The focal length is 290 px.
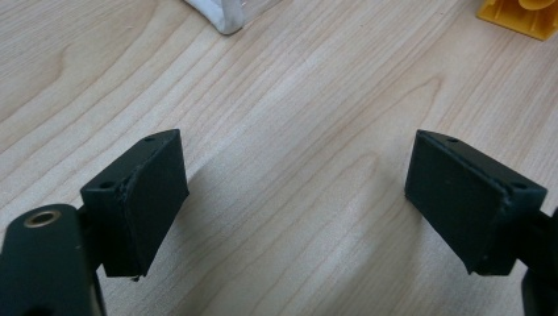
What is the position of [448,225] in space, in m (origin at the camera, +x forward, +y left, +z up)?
(0.070, -0.042, -0.017)

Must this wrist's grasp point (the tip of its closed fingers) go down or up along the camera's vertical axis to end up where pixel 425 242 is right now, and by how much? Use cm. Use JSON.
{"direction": "down", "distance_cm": 2.2}

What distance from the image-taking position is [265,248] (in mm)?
92

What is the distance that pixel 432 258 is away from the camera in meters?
0.09

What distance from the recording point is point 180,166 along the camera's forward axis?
81 millimetres

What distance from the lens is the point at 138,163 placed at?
0.06 metres

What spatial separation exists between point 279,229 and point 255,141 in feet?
0.11

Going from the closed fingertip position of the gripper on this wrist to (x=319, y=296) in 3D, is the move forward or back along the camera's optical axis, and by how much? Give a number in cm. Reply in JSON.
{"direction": "back", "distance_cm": 2.6}

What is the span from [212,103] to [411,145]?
7.9 centimetres

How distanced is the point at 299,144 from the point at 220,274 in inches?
2.07

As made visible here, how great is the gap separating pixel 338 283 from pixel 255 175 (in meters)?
0.04

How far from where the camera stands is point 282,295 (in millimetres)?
87

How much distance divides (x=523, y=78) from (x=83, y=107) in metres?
0.18

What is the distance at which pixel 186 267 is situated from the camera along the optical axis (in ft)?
0.29

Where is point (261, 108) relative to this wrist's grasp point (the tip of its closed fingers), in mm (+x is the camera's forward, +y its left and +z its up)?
(1, 17, 26)

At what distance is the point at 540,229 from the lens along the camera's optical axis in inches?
2.09

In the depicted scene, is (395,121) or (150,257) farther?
(395,121)

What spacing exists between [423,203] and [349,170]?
29 mm

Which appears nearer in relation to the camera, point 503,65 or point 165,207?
point 165,207

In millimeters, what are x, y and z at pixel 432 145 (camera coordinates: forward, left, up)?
(76, -41, 3)

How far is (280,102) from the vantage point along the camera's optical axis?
0.377ft

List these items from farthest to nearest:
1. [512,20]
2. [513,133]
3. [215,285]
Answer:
[512,20]
[513,133]
[215,285]

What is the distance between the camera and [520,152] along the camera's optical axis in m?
0.11

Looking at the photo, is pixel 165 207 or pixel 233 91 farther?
pixel 233 91

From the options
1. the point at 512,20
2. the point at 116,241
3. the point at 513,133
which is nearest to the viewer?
the point at 116,241

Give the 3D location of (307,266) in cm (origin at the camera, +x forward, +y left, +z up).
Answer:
(9.0, -0.9, -3.5)

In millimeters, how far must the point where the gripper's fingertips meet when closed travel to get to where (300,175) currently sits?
10
